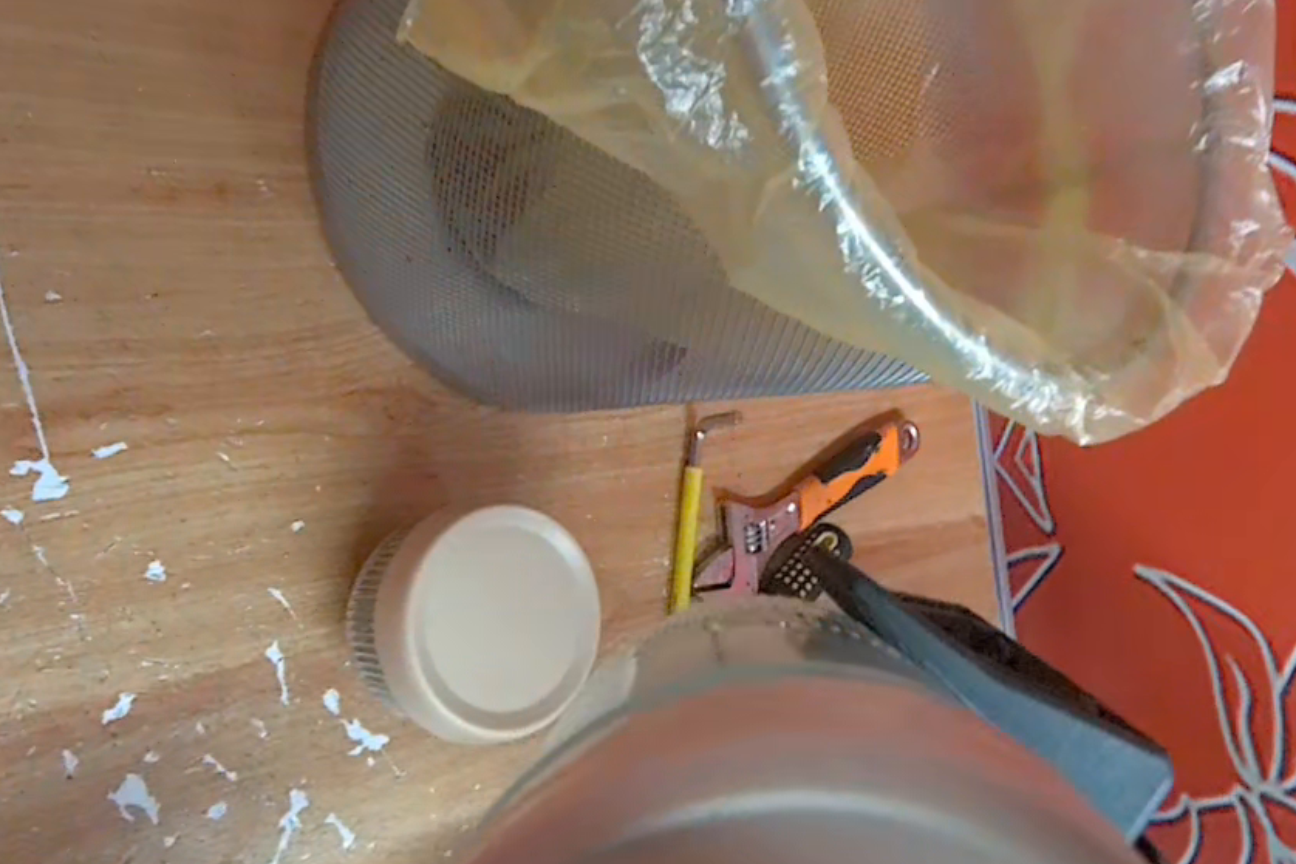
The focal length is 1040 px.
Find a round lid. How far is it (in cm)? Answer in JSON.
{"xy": [494, 598], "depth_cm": 38.0}
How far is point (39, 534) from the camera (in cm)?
35.2
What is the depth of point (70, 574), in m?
0.36
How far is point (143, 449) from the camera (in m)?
0.38
